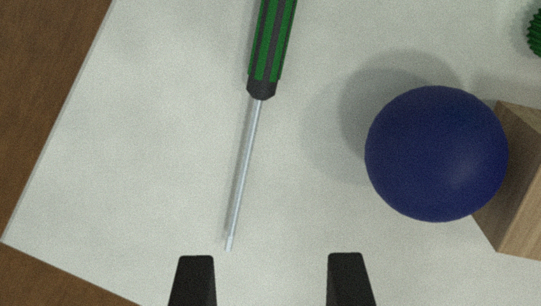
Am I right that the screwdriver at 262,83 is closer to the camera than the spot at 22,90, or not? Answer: Yes
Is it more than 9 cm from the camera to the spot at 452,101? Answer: Yes
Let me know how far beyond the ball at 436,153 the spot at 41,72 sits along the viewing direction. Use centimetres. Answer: 83.5 cm
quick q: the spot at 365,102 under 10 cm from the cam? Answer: No
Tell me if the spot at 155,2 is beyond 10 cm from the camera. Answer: Yes
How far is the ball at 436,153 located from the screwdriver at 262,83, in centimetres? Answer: 7.8 cm
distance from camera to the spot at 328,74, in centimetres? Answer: 23.3 cm
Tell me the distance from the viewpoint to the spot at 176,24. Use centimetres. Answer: 22.4 cm
